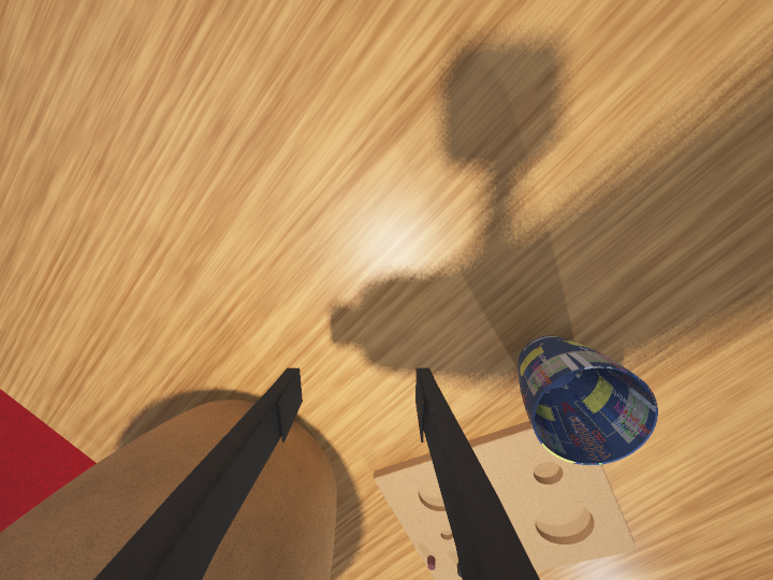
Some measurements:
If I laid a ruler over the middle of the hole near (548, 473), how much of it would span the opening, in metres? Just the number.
0.022
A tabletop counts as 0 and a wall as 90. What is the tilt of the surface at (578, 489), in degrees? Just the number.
0
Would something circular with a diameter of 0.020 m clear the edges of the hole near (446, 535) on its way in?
no
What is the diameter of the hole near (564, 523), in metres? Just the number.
0.044
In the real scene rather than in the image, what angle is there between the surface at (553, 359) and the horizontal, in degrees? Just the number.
84
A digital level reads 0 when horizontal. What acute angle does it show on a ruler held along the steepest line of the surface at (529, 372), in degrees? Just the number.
82
